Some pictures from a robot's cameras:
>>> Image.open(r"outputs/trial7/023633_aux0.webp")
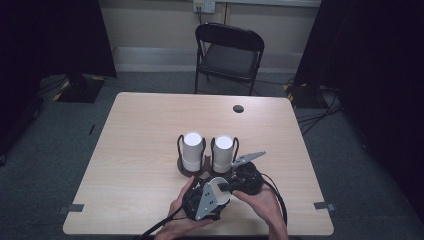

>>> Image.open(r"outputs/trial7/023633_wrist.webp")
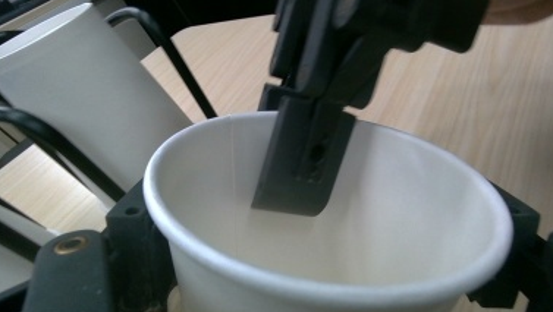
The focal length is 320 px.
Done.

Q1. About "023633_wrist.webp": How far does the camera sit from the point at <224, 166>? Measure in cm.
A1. about 9.0 centimetres

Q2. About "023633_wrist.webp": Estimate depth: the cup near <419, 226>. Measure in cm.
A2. about 8.4 centimetres

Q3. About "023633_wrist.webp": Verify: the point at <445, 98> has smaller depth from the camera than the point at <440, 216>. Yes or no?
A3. no

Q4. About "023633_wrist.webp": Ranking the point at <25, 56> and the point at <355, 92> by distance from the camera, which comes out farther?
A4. the point at <25, 56>

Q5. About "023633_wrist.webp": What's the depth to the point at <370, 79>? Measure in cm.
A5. about 7.9 centimetres

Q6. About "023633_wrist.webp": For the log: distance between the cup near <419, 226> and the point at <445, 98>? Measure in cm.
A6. about 18.2 centimetres

